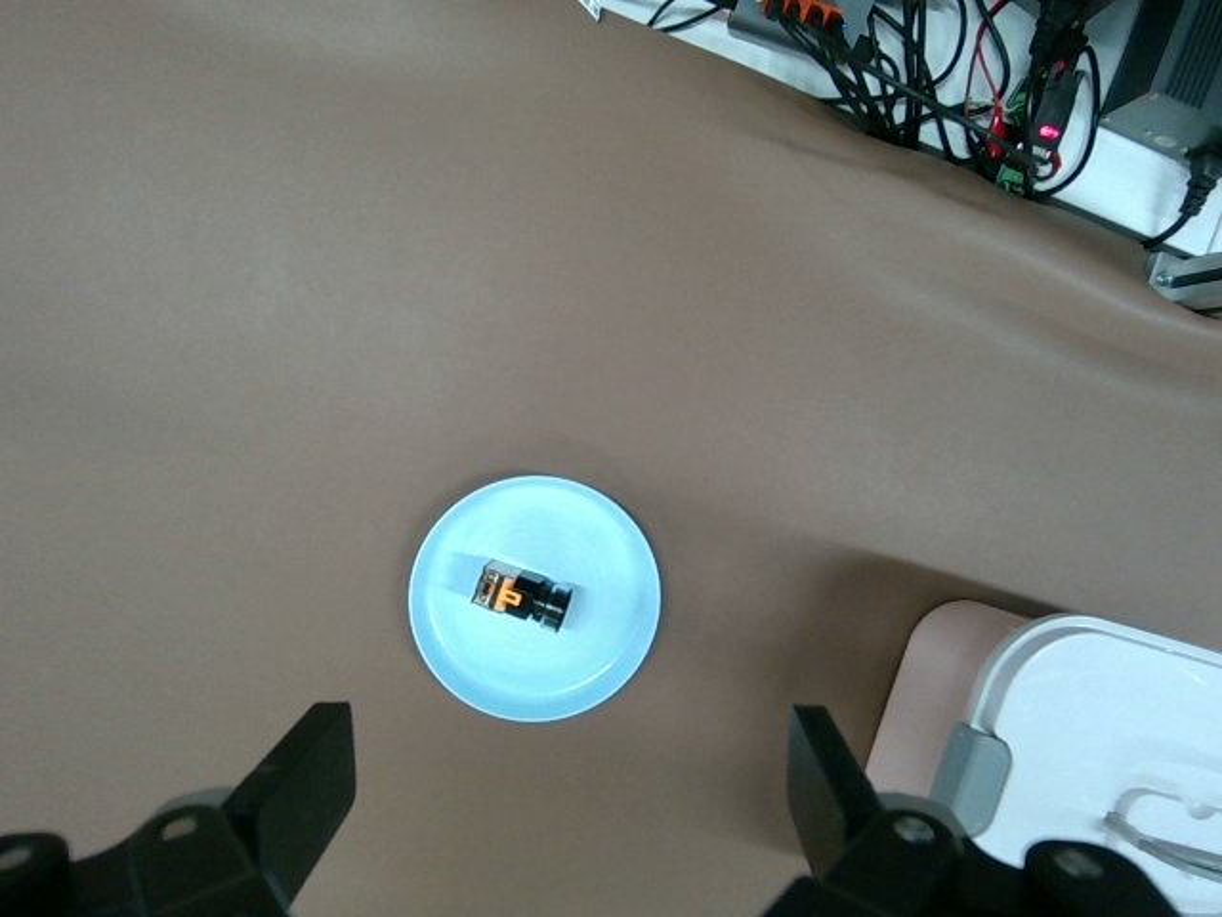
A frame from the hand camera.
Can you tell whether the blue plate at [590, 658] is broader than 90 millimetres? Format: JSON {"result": true}
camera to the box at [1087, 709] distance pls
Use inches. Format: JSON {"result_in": 17.7}
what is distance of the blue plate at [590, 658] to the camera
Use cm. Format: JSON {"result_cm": 57.0}
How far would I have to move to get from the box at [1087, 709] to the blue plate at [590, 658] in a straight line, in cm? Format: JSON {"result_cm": 33.1}
